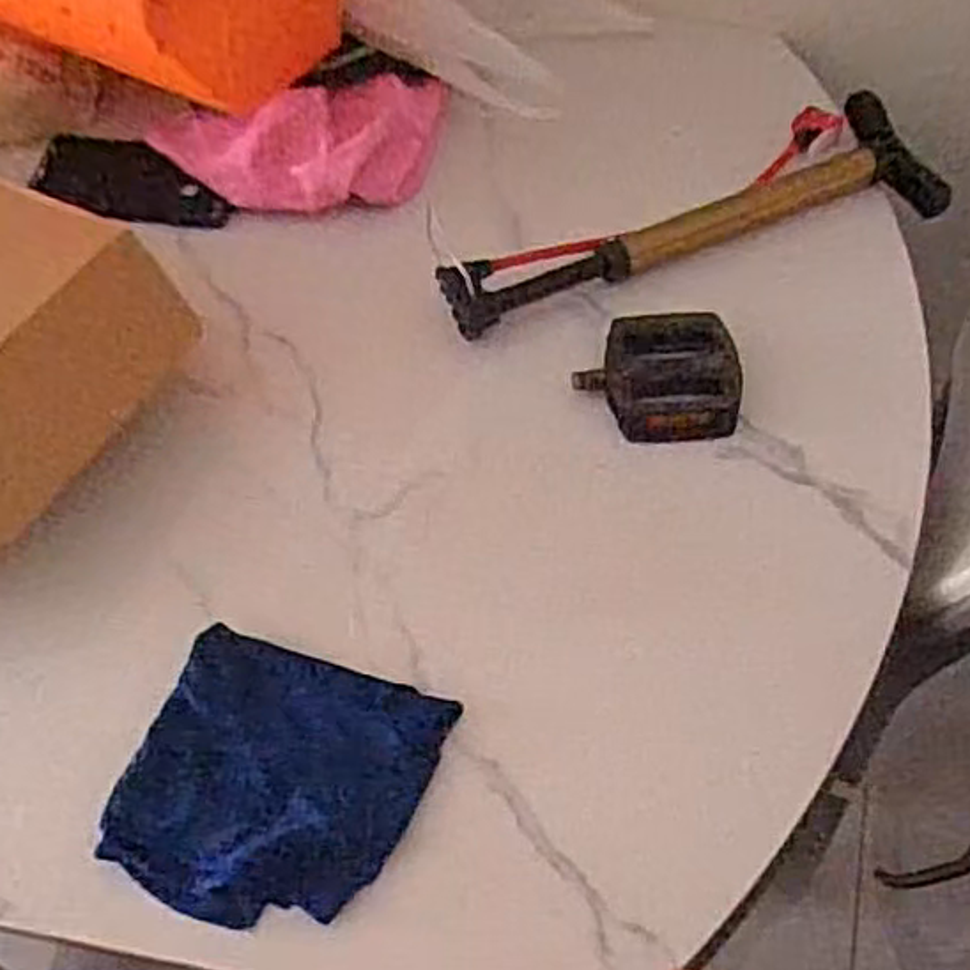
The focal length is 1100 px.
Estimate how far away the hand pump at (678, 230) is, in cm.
83.4
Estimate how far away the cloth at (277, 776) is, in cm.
61.5
